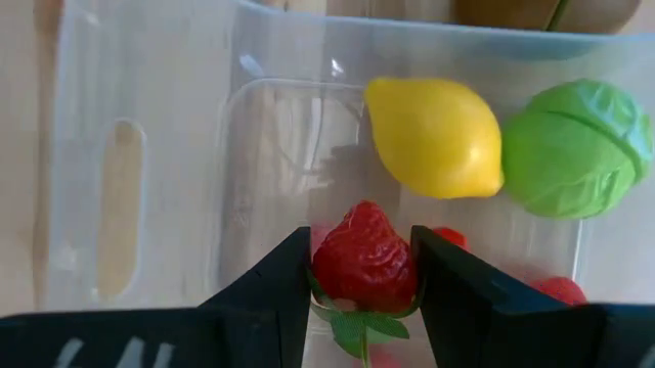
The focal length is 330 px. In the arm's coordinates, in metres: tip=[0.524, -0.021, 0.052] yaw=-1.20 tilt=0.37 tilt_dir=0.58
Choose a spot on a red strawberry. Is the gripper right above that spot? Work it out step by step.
Red strawberry: pixel (364, 268)
Spot straight below the gripper: (364, 241)
Error right in the picture ≈ 0.000 m
Error up in the picture ≈ -0.003 m
Picture right, in the arm's axes = (cos(yaw), sin(yaw)) = (cos(-1.20), sin(-1.20)) = (0.362, -0.932)
Picture up, in the arm's axes = (-sin(yaw), cos(yaw)) = (0.932, 0.362)
Move = error right * picture right + error up * picture up = 0.000 * (0.362, -0.932) + (-0.003) * (0.932, 0.362) = (-0.003, -0.001) m
Goal = tip + move = (0.524, -0.021) + (-0.003, -0.001) = (0.521, -0.022) m
Length of the move = sqrt((-0.003)^2 + (-0.001)^2) = 0.003 m
Lined up (within 0.02 m)? 0.003 < 0.02, so yes
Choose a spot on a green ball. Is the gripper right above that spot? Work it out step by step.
Green ball: pixel (573, 135)
Spot straight below the gripper: (364, 241)
Error right in the picture ≈ 0.071 m
Error up in the picture ≈ 0.036 m
Picture right, in the arm's axes = (cos(yaw), sin(yaw)) = (cos(-1.20), sin(-1.20)) = (0.362, -0.932)
Picture up, in the arm's axes = (-sin(yaw), cos(yaw)) = (0.932, 0.362)
Move = error right * picture right + error up * picture up = 0.071 * (0.362, -0.932) + 0.036 * (0.932, 0.362) = (0.059, -0.053) m
Goal = tip + move = (0.524, -0.021) + (0.059, -0.053) = (0.583, -0.074) m
Length of the move = sqrt(0.059^2 + (-0.053)^2) = 0.079 m
Lined up (within 0.02 m)? 0.079 >= 0.02, so no
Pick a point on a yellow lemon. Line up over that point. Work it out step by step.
Yellow lemon: pixel (435, 137)
Spot straight below the gripper: (364, 241)
Error right in the picture ≈ 0.025 m
Error up in the picture ≈ 0.036 m
Picture right, in the arm's axes = (cos(yaw), sin(yaw)) = (cos(-1.20), sin(-1.20)) = (0.362, -0.932)
Picture up, in the arm's axes = (-sin(yaw), cos(yaw)) = (0.932, 0.362)
Move = error right * picture right + error up * picture up = 0.025 * (0.362, -0.932) + 0.036 * (0.932, 0.362) = (0.043, -0.010) m
Goal = tip + move = (0.524, -0.021) + (0.043, -0.010) = (0.567, -0.031) m
Length of the move = sqrt(0.043^2 + (-0.010)^2) = 0.044 m
Lined up to begin with (within 0.02 m)? 0.044 >= 0.02, so no
